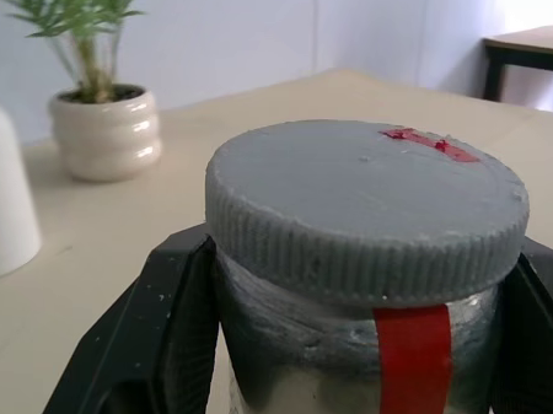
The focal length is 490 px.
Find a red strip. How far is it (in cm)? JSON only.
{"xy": [415, 367], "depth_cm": 6.4}
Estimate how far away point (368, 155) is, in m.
0.083
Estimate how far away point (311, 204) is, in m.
0.065
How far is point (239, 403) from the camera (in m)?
0.084
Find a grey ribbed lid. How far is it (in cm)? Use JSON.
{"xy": [334, 210], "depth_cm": 6.4}
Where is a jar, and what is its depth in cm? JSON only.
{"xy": [370, 238], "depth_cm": 5.9}
